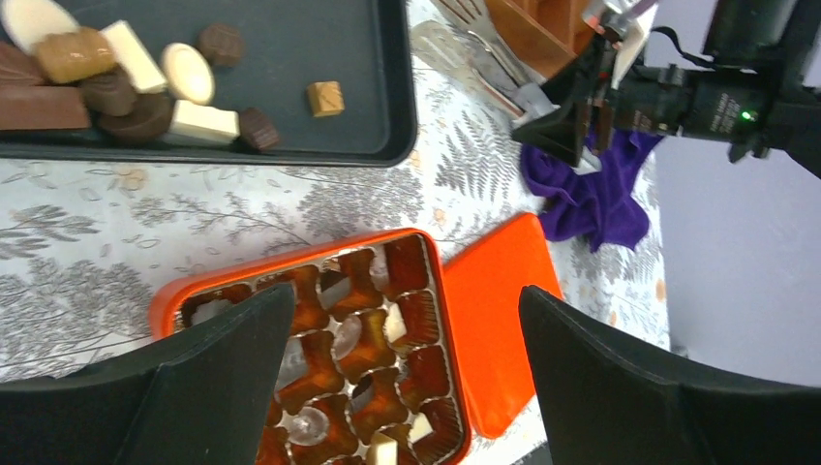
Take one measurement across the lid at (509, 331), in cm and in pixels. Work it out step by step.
True span ~ 18.9 cm
Edge pixels: (488, 234), (525, 405)
Span in the image = sqrt((525 - 488)**2 + (405 - 234)**2) = 175 px
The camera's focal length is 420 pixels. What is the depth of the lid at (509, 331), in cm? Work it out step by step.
Depth = focal length * true span / span in the image = 420 * 18.9 / 175 = 45.4 cm
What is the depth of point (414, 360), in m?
0.332
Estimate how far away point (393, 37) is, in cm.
35.1
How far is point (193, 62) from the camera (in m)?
0.252
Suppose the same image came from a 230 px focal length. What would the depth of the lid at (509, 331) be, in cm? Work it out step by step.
Depth = focal length * true span / span in the image = 230 * 18.9 / 175 = 24.8 cm
